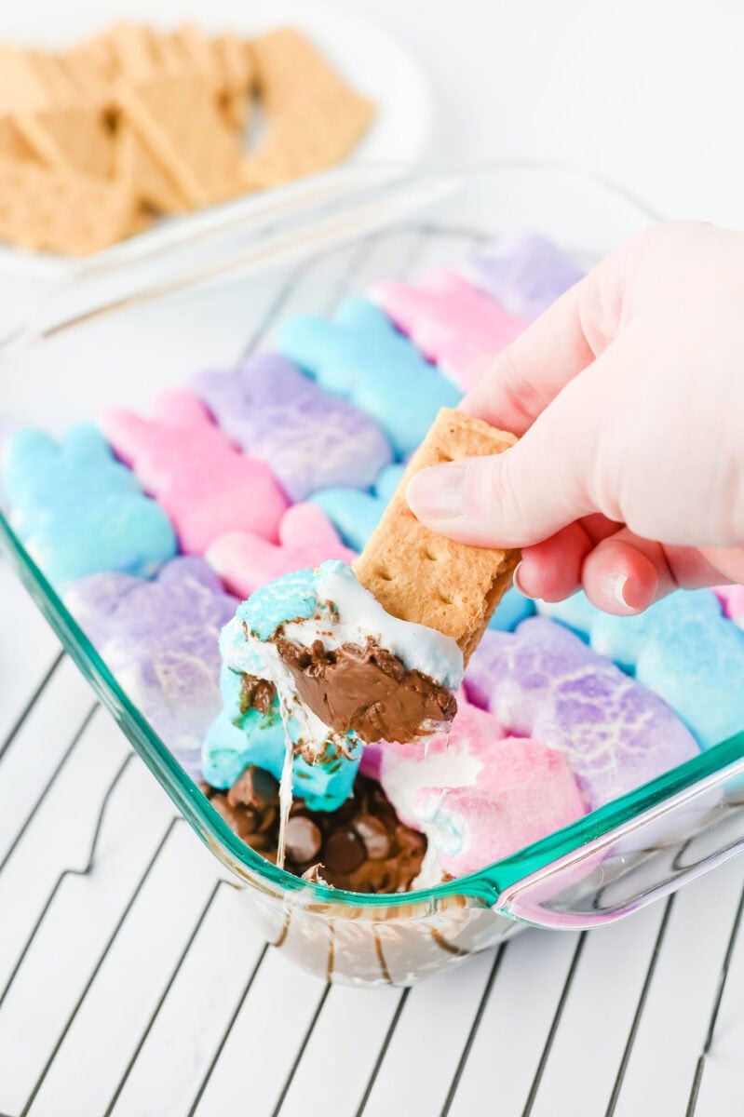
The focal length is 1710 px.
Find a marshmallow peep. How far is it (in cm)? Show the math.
Pixel: (343, 659)
Opposite edges: (236, 614), (454, 708)
Size in the image = √((454 − 236)² + (708 − 614)²) = 237 px
True size ≈ 5.0 cm
Distance = focal length × true size / size in the image = 1710 × 5.0 / 237 = 36.1 cm
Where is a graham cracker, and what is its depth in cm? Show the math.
Pixel: (434, 558)
Opposite edges: (431, 626), (449, 408)
Size in the image = √((449 − 431)² + (626 − 408)²) = 219 px
True size ≈ 4.9 cm
Distance = focal length × true size / size in the image = 1710 × 4.9 / 219 = 38.3 cm
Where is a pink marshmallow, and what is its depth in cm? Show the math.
Pixel: (480, 791)
Opposite edges: (381, 777), (582, 802)
Size in the image = √((582 − 381)² + (802 − 777)²) = 203 px
True size ≈ 4.7 cm
Distance = focal length × true size / size in the image = 1710 × 4.7 / 203 = 39.6 cm
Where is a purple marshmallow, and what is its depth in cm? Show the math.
Pixel: (576, 708)
Opposite edges: (480, 646), (675, 766)
Size in the image = √((675 − 480)² + (766 − 646)²) = 229 px
True size ≈ 5.7 cm
Distance = focal length × true size / size in the image = 1710 × 5.7 / 229 = 42.6 cm
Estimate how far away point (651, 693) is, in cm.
42.8
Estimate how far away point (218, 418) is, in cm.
50.7
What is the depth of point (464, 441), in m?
0.391
